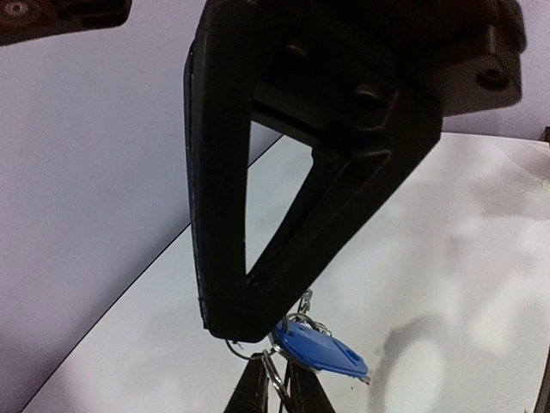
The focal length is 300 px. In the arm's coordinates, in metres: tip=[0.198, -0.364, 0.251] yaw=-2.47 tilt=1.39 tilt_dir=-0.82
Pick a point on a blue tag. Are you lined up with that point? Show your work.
Blue tag: pixel (315, 350)
Where the gripper would land if it went straight down: (275, 364)
Offset right in the image ≈ 0.015 m
Offset up in the image ≈ 0.002 m
Image right, in the arm's axes = (cos(yaw), sin(yaw)) = (cos(-2.47), sin(-2.47)) = (-0.783, -0.622)
Image up, in the arm's axes = (-sin(yaw), cos(yaw)) = (0.622, -0.783)
Move = offset right × image right + offset up × image up = 0.015 × (-0.783, -0.622) + 0.002 × (0.622, -0.783) = (-0.011, -0.011) m
Goal = tip + move = (0.198, -0.364) + (-0.011, -0.011) = (0.187, -0.375) m
Length of the move = √((-0.011)² + (-0.011)²) = 0.016 m
Lined up (within 0.02 m)? 0.016 < 0.02, so yes
